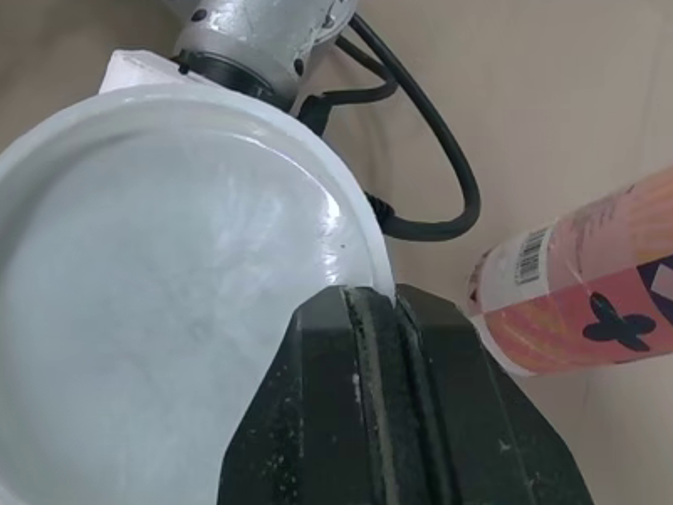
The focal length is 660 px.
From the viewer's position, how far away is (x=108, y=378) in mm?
101

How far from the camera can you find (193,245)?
0.108m

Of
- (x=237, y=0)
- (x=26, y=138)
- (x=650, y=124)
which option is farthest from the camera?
(x=650, y=124)

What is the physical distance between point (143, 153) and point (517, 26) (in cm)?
31.7

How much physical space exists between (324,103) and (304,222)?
0.151 m

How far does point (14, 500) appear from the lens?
3.51 inches

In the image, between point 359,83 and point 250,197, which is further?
point 359,83

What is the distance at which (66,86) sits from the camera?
0.818 ft

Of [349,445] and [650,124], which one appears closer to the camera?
[349,445]

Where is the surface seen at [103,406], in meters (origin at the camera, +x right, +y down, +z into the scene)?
(-0.036, 0.024, 0.100)

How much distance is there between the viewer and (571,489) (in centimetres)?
6.1

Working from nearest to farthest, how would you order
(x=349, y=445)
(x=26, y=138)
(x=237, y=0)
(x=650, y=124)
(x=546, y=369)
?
(x=349, y=445) < (x=26, y=138) < (x=237, y=0) < (x=546, y=369) < (x=650, y=124)

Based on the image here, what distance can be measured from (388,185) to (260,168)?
196 mm

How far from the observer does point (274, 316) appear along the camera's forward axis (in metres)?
0.110

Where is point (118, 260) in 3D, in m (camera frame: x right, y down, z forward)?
(-0.035, 0.001, 0.104)

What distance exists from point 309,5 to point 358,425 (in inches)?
7.59

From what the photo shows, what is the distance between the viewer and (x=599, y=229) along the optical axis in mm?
247

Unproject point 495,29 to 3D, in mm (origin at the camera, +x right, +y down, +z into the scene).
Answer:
(87, -122, 360)

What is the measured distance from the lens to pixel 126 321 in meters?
0.104

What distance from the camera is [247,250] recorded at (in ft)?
0.363

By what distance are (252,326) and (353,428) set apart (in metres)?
0.050

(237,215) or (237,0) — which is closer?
(237,215)

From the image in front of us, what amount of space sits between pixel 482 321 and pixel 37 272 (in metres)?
0.230
